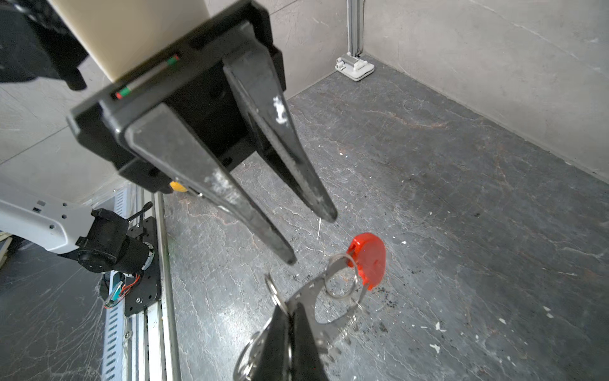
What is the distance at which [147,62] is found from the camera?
0.10 metres

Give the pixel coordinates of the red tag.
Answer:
(370, 259)

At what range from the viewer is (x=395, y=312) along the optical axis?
306mm

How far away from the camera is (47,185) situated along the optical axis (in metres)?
0.58

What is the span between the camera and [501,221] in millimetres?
330

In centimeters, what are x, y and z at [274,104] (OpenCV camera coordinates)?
(-0.8, -3.9, 10.3)

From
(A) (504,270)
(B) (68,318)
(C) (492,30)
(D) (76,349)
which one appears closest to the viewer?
(A) (504,270)

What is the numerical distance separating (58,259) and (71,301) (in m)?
0.15

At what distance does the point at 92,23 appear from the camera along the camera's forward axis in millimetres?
79

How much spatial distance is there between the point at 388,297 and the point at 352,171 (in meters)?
0.23

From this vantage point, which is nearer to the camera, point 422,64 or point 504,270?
point 504,270

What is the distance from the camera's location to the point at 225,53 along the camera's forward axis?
101 mm

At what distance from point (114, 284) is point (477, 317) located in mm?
638

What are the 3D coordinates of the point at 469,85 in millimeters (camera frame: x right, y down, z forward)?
(380, -209, 452)

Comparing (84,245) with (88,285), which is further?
(88,285)

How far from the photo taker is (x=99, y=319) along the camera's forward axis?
16.69 inches

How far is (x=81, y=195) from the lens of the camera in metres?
0.64

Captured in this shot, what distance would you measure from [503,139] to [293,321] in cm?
52.5
